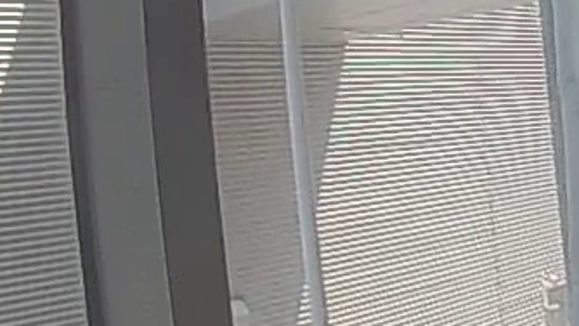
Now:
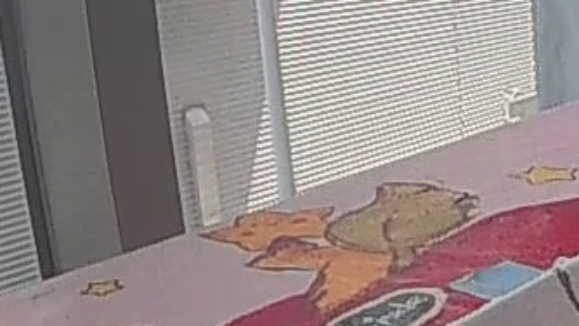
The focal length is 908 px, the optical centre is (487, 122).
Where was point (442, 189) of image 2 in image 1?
out of view
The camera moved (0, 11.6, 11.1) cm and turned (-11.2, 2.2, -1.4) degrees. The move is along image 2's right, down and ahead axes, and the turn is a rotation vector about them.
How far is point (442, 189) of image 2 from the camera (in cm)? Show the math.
Same point in image 1: out of view, so can't triangulate
Estimated depth: about 52.3 cm
